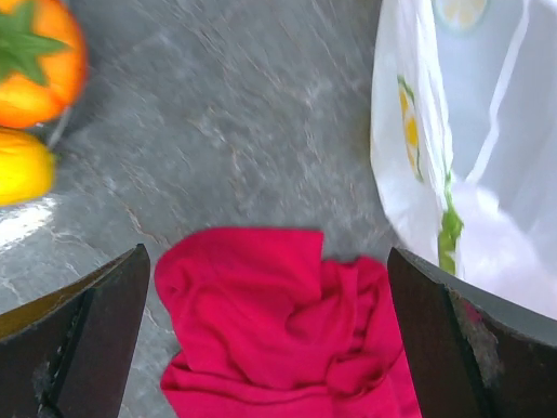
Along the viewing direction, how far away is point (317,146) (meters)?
0.350 m.

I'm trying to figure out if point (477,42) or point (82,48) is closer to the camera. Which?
Point (82,48).

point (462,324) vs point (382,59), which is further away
Point (382,59).

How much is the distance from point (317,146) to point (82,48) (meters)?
0.192 m.

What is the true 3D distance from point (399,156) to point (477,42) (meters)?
0.150 m.

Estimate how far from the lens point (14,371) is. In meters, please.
0.072 m.

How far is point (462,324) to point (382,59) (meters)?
0.283 m.

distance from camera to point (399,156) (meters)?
0.331 m.

